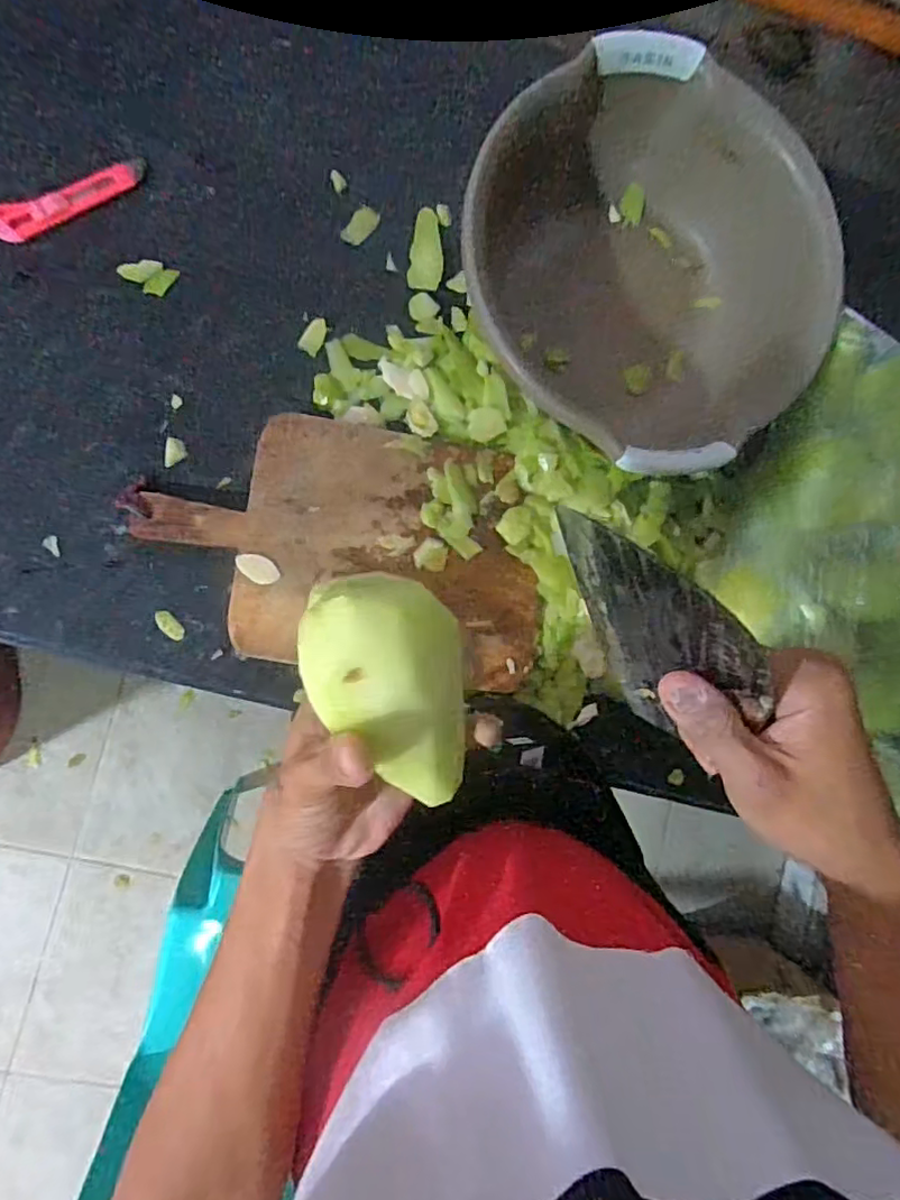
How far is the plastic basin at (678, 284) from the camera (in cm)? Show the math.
Edge pixels: (650, 30), (650, 474)
True size ≈ 43.5 cm
Apparent size = 474 - 30 = 444 px
Focal length ≈ 660 px
Distance from the camera = focal length · true size / apparent size = 660 · 43.5 / 444 = 64.7 cm
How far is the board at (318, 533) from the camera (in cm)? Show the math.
Edge pixels: (125, 522), (533, 573)
True size ≈ 39.3 cm
Apparent size = √((533 - 125)² + (573 - 522)²) = 411 px
Distance from the camera = focal length · true size / apparent size = 660 · 39.3 / 411 = 63.1 cm
